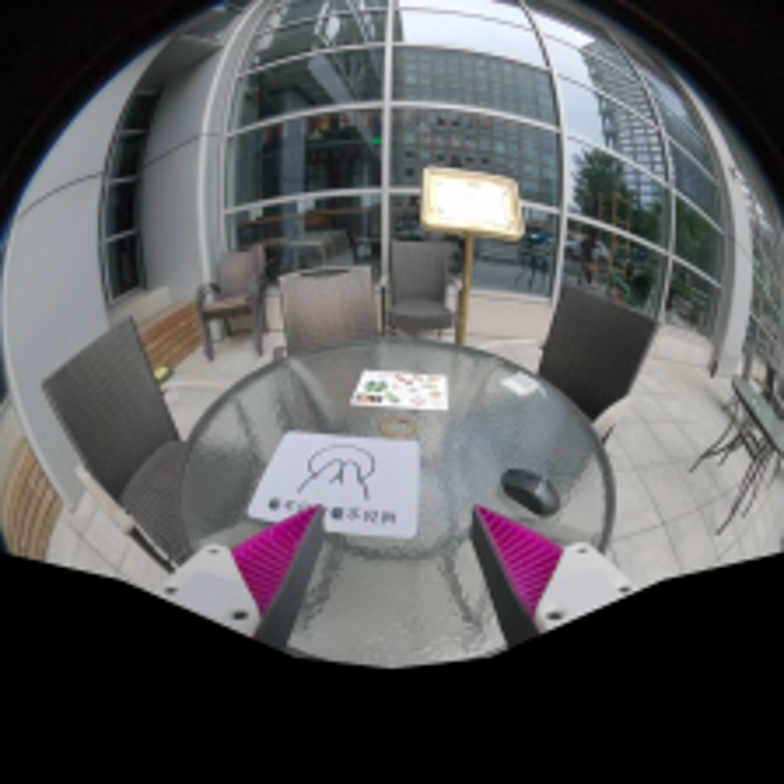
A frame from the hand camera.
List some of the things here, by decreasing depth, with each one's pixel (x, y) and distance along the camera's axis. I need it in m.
1. brown wicker chair: [239, 288]; 2.749 m
2. brown wicker chair: [418, 285]; 2.624 m
3. wooden bench: [173, 334]; 2.454 m
4. brown wicker chair: [323, 306]; 1.517 m
5. brown wicker chair: [596, 348]; 1.112 m
6. gold sign stand: [467, 204]; 1.070 m
7. white sticker sheet: [386, 390]; 0.735 m
8. black computer mouse: [526, 488]; 0.433 m
9. black metal table: [418, 600]; 0.320 m

